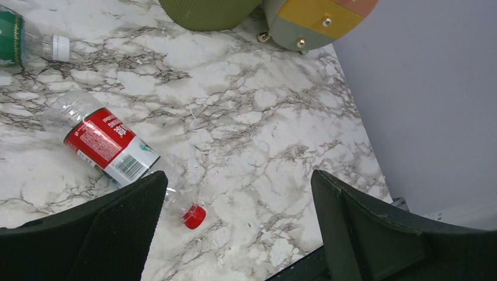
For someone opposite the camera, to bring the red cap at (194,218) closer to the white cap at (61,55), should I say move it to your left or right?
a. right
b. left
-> a
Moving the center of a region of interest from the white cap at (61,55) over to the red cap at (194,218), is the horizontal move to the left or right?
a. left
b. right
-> b
